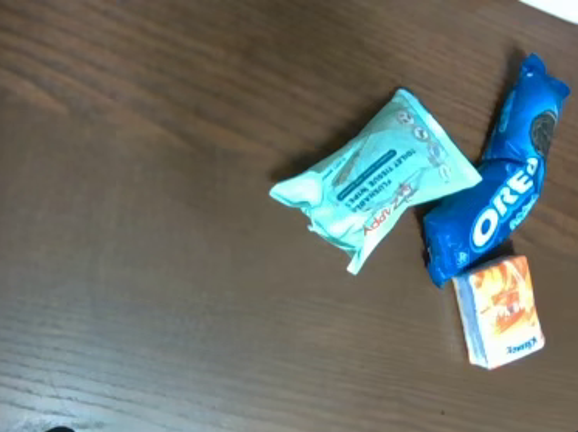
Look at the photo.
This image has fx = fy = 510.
As the image shows it, is the packet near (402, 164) left or right of the orange box near (495, 294)?
Left.
vertically in the picture, does the orange box near (495, 294) go down or up to reach the packet?
Up.
The orange box near (495, 294) narrower than 0.03 m? Return a boolean.
False
